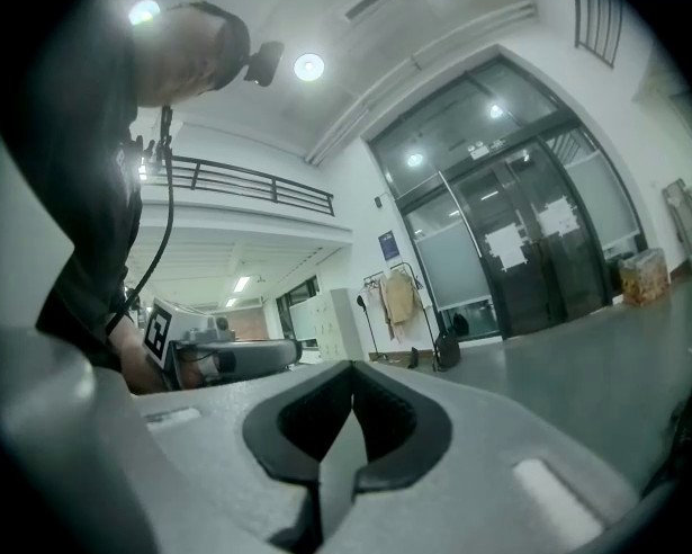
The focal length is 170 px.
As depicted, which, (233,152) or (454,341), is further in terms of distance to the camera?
(233,152)

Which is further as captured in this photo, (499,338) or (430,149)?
(430,149)

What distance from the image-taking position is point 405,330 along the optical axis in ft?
8.478

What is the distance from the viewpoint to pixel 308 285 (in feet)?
16.566

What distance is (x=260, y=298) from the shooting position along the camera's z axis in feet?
20.375

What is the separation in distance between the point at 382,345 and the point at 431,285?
4.514ft

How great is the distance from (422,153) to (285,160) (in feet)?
9.310

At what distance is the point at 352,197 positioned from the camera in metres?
3.270

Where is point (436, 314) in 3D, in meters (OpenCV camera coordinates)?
(1.452, 0.617, 2.503)

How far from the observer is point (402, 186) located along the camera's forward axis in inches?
110.65

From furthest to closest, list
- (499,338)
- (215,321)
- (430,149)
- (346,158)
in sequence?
1. (346,158)
2. (430,149)
3. (499,338)
4. (215,321)

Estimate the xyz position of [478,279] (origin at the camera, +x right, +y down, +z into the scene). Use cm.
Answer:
(190.6, 4.6, 204.7)

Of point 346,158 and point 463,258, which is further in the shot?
point 346,158

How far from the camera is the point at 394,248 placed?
2.690m

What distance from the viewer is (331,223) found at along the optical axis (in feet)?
9.814

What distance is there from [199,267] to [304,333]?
3814mm

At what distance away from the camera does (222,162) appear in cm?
214.5

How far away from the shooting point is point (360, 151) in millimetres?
3074

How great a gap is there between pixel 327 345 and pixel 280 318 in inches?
143.59

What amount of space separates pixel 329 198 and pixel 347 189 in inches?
18.87

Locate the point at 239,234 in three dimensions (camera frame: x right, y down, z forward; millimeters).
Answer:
(-1390, -542, 1973)

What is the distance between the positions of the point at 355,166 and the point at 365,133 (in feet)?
2.702

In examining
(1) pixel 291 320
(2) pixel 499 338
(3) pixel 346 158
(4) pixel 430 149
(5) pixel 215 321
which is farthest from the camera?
(1) pixel 291 320
